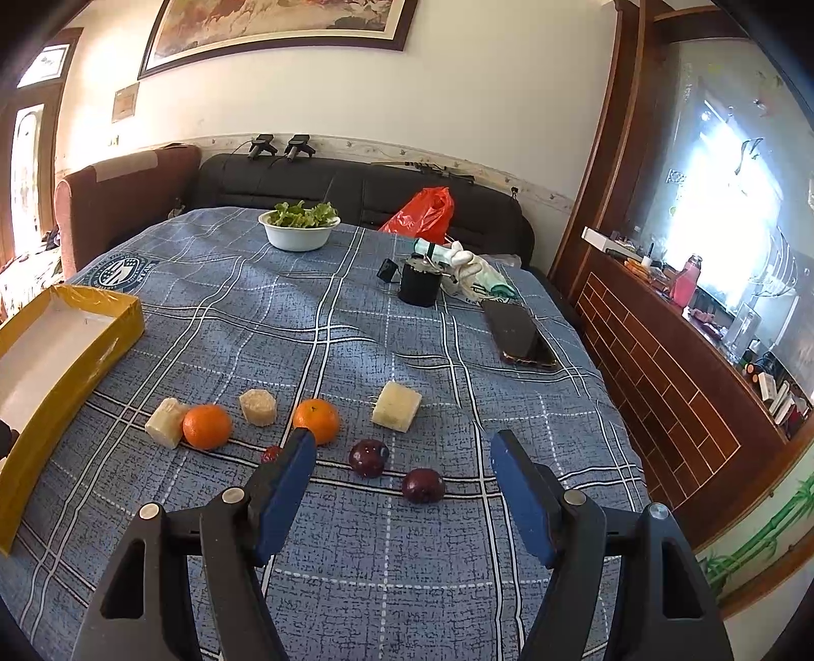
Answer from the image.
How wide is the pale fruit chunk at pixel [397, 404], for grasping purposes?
It measures about 31 mm.
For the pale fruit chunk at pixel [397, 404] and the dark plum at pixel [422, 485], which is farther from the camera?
The pale fruit chunk is further away.
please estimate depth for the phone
Somewhere near 380 mm.
